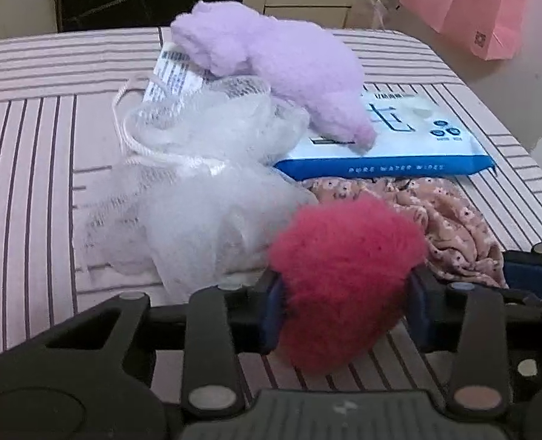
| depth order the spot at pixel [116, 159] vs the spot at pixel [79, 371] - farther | the spot at pixel [116, 159] |
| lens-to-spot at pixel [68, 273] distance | 168 mm |
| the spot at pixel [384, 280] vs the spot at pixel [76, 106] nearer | the spot at pixel [384, 280] |
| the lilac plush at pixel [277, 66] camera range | 200 mm |
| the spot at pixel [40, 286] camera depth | 162 mm |
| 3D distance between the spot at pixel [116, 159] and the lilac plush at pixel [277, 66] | 89 mm |
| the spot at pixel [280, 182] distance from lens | 171 mm |
